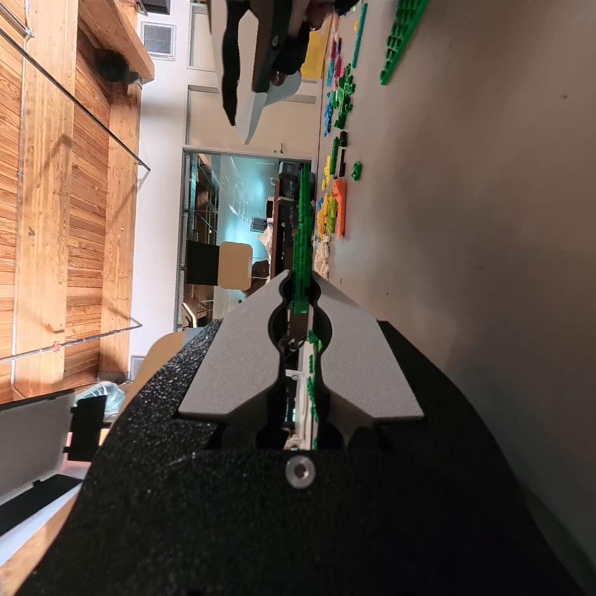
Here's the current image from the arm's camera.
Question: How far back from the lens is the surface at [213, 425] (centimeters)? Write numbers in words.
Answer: Six centimetres

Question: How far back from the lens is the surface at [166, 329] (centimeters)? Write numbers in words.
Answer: Three hundred ninety-three centimetres

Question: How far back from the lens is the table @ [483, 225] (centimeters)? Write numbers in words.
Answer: Nine centimetres

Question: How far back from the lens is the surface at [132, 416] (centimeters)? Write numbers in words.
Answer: Six centimetres

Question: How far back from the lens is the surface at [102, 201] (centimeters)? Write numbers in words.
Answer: Three hundred sixty-five centimetres

